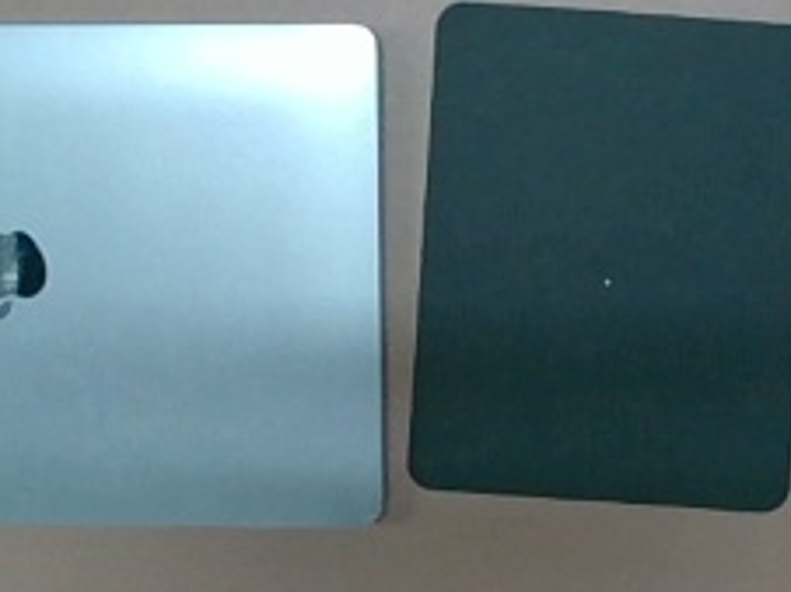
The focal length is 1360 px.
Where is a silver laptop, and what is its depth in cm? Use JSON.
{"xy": [1, 274], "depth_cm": 56.1}
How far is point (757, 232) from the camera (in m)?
0.569
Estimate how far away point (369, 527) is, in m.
0.583
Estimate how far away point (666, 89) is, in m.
0.564
